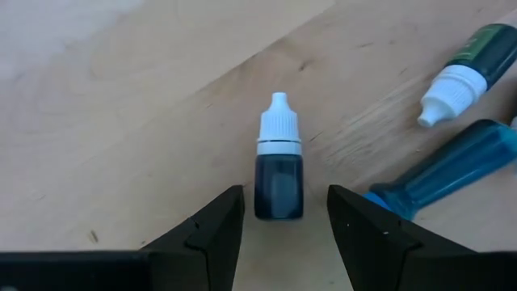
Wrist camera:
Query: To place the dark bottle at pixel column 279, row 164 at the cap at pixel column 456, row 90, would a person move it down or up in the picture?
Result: Up.
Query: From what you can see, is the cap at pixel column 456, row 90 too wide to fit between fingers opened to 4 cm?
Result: No.
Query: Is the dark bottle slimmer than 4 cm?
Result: Yes.
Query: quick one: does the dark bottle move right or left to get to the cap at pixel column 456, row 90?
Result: Right.
